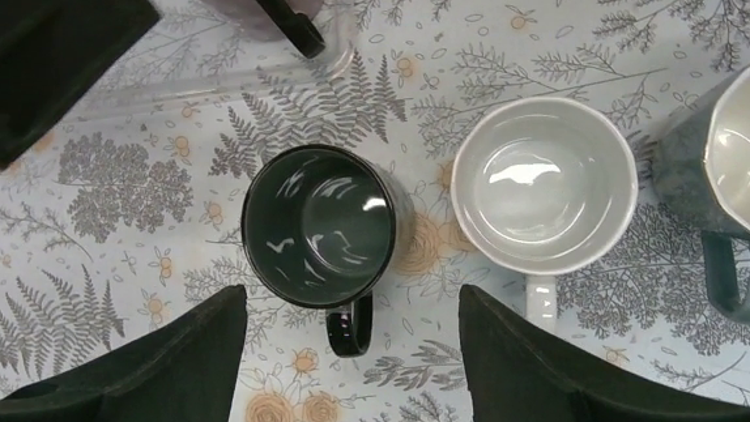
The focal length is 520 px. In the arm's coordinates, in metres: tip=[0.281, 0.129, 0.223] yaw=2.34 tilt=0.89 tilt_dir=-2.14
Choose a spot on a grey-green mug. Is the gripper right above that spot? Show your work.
Grey-green mug: pixel (734, 173)
Going straight down, the gripper lands at: (439, 253)
Error right in the picture ≈ 0.174 m
Error up in the picture ≈ 0.052 m
Picture right, in the arm's axes = (cos(yaw), sin(yaw)) = (cos(2.34), sin(2.34)) = (-0.696, 0.718)
Picture up, in the arm's axes = (-sin(yaw), cos(yaw)) = (-0.718, -0.696)
Move = error right × picture right + error up × picture up = 0.174 × (-0.696, 0.718) + 0.052 × (-0.718, -0.696) = (-0.158, 0.089) m
Target = tip + move = (0.281, 0.129) + (-0.158, 0.089) = (0.123, 0.218) m
Distance to move = √((-0.158)² + 0.089²) = 0.181 m
Lined up (within 0.02 m)? 0.181 ≥ 0.02, so no
